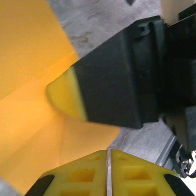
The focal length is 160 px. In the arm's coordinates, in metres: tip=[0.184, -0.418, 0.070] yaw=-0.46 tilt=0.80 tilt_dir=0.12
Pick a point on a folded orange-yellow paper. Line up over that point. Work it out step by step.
Folded orange-yellow paper: at (18, 89)
Going straight down, the gripper lands at: (66, 137)
Error right in the picture ~ -0.036 m
Error up in the picture ~ 0.040 m
Picture right, in the arm's axes = (cos(yaw), sin(yaw)) = (cos(-0.46), sin(-0.46)) = (0.896, -0.444)
Picture up, in the arm's axes = (-sin(yaw), cos(yaw)) = (0.444, 0.896)
Move = error right * picture right + error up * picture up = -0.036 * (0.896, -0.444) + 0.040 * (0.444, 0.896) = (-0.014, 0.052) m
Target = tip + move = (0.184, -0.418) + (-0.014, 0.052) = (0.170, -0.366) m
Distance to move = sqrt((-0.014)**2 + 0.052**2) = 0.054 m
Already lined up (within 0.02 m)? 0.054 >= 0.02, so no
